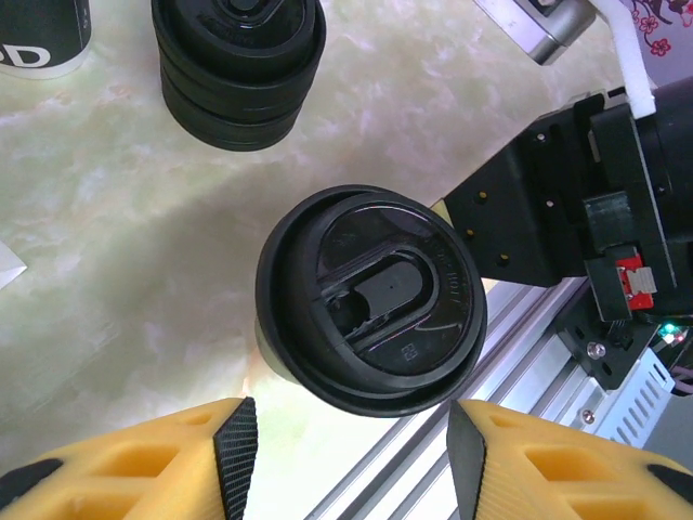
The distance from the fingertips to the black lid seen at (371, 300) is 5.1 cm.
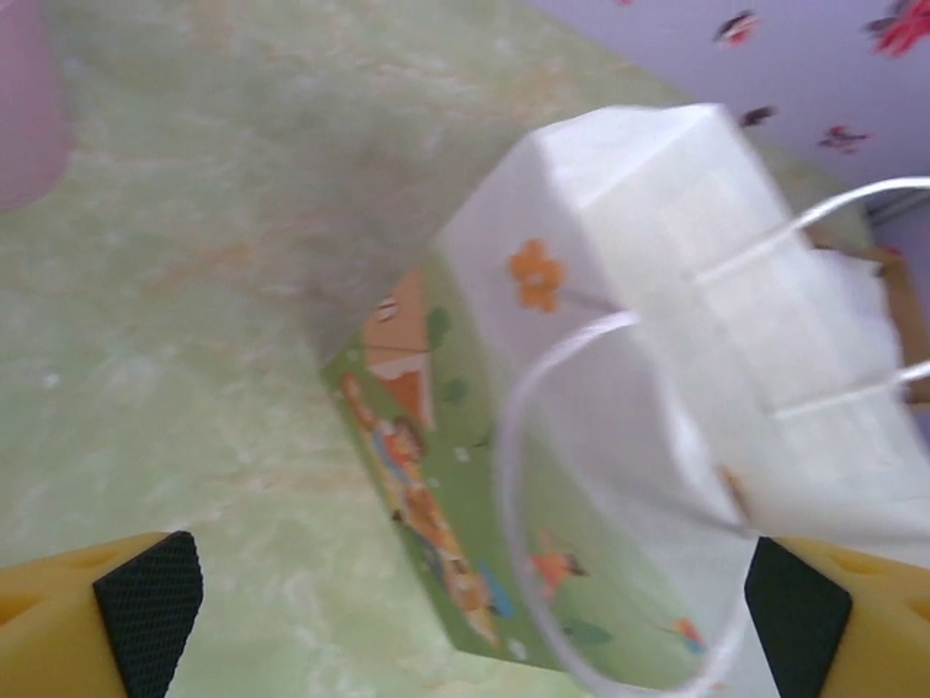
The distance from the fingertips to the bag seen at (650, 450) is 10.3 cm.
